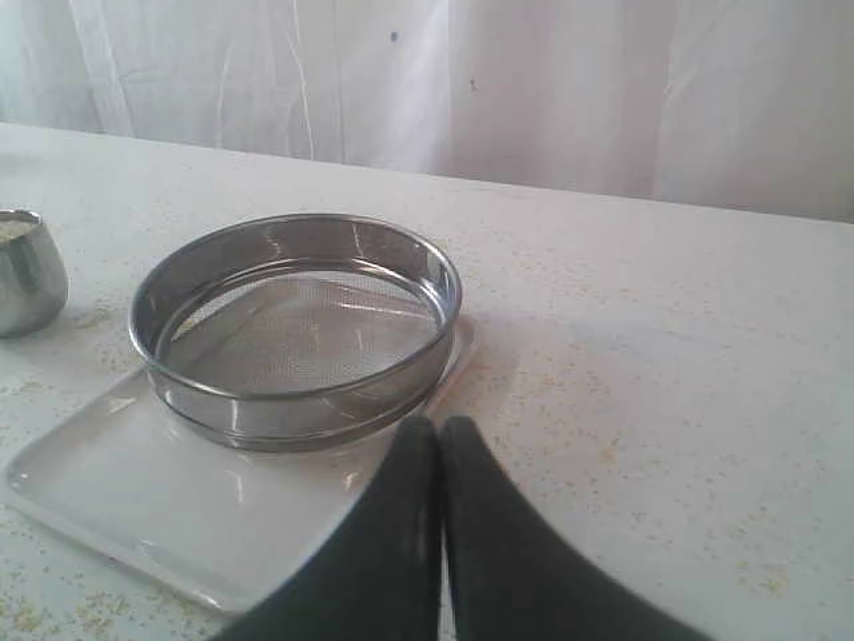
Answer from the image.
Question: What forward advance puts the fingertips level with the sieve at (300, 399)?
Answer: 196 millimetres

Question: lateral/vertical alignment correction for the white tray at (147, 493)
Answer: left 144 millimetres / down 145 millimetres

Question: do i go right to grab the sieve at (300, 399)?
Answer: nope

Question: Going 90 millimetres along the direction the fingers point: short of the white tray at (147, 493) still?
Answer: yep

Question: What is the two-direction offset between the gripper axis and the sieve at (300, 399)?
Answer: left 63 millimetres / down 95 millimetres

